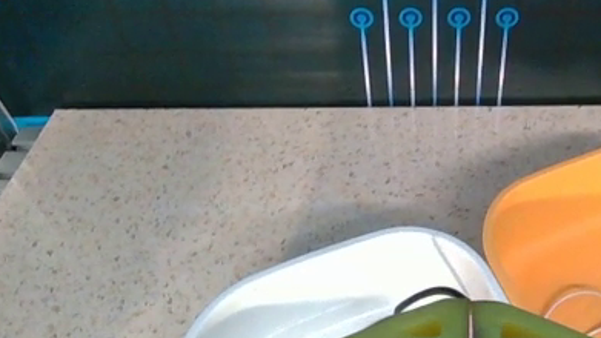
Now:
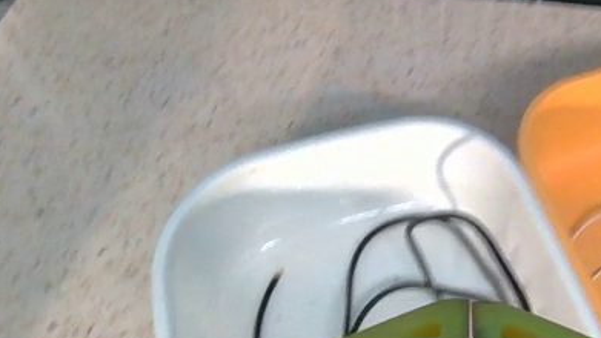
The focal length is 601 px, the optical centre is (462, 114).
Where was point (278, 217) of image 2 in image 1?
[278, 329]
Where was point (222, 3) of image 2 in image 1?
[215, 136]
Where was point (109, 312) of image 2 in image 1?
out of view
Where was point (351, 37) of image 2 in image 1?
[332, 155]
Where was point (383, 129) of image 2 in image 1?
[365, 241]
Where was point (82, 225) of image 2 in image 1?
out of view
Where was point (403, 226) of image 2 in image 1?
hidden
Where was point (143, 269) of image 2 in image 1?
out of view
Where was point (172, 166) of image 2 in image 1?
[179, 291]
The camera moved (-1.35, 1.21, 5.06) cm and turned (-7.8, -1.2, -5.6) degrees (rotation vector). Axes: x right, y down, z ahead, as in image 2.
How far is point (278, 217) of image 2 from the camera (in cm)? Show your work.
Match in image 1: (278, 329)
Lens distortion: small
With the camera's turn undone = (278, 329) rotated by (7.8, 1.2, 5.6) degrees = (283, 222)
Parallax in x = 283 − 278 = 5 px, too small to triangulate
Estimated depth ≈ 30.0 cm
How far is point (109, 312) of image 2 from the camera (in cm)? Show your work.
Match in image 1: out of view, so can't triangulate
Estimated depth ≈ 28.9 cm
